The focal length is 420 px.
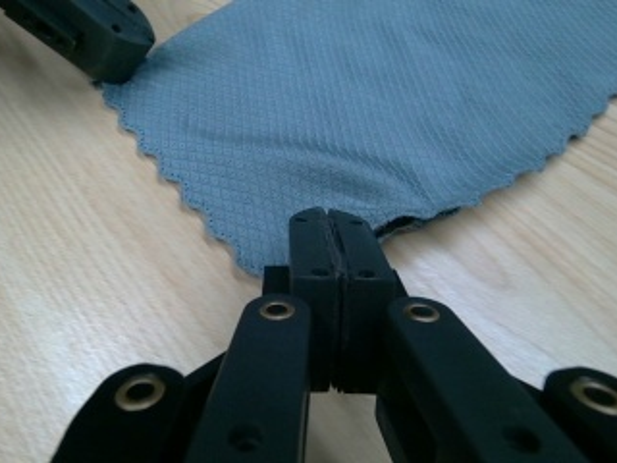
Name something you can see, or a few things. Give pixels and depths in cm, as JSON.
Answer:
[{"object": "cloth", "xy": [384, 97], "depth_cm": 14.6}]

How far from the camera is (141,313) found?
0.108 meters

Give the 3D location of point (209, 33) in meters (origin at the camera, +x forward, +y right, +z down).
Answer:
(0.162, -0.039, -0.077)

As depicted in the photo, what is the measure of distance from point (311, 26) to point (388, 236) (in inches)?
3.86

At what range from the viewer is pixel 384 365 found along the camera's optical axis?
7.3 centimetres

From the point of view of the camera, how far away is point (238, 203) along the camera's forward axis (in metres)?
0.112

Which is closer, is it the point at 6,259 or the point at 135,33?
the point at 6,259

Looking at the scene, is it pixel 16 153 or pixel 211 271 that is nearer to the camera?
pixel 211 271

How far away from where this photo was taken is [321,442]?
9.3cm

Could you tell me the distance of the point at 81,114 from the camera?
0.469 ft

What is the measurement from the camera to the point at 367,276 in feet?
0.242

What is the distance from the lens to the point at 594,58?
0.154 metres

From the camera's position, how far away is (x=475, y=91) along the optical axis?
145mm

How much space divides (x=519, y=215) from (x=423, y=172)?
0.097ft

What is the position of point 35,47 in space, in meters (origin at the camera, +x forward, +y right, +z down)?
(0.161, -0.109, -0.074)

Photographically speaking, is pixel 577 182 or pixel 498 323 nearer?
pixel 498 323

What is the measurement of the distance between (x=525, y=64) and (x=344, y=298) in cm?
12.8

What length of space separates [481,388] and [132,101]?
0.464 ft
